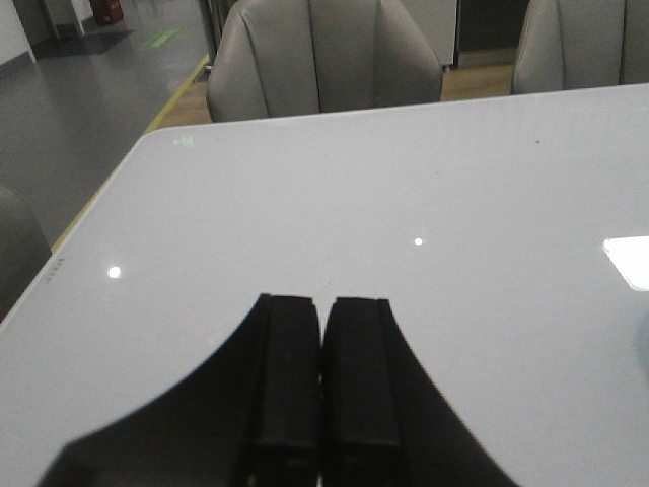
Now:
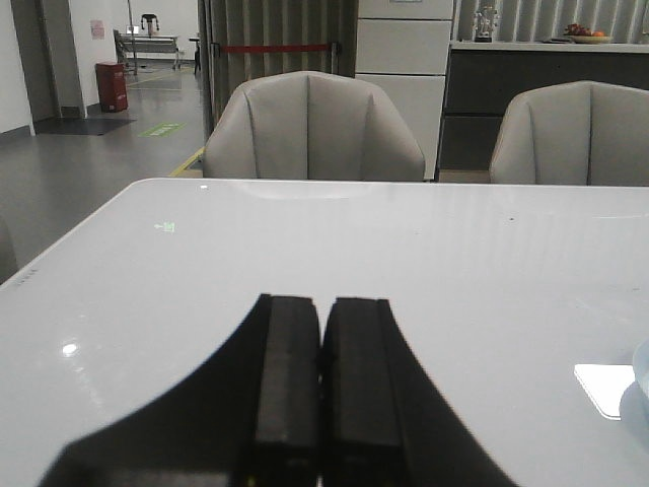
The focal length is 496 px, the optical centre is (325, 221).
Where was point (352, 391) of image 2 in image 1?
on the gripper
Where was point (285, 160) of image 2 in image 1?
[292, 84]
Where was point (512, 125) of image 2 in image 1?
[537, 19]
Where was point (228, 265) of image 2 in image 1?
[246, 232]
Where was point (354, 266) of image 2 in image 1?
[373, 221]
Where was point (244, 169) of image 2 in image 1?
[252, 100]
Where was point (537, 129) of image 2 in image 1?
[565, 20]
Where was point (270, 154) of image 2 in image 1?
[276, 80]
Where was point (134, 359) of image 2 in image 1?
[168, 356]
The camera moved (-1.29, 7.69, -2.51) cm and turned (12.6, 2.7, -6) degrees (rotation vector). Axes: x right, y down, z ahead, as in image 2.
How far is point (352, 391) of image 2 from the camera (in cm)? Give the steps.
In image 1: it moves with the camera, so can't triangulate
Depth ≈ 8.1 cm
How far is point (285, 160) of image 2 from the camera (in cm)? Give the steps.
In image 1: (292, 84)
Lens distortion: small
With the camera's turn undone = (292, 84) rotated by (-12.6, -2.7, 6) degrees = (278, 192)
Parallax in y = 192 - 160 = 32 px
Pixels from centre = 192 - 221 = -29 px
Depth = (focal length × move down - pixels from centre × move ahead) / parallax = (496 × 7.69 - (-29) × (-2.51)) / 32 = (3814.24 - 72.79) / 32 = 3741.45 / 32 = 116.9 cm
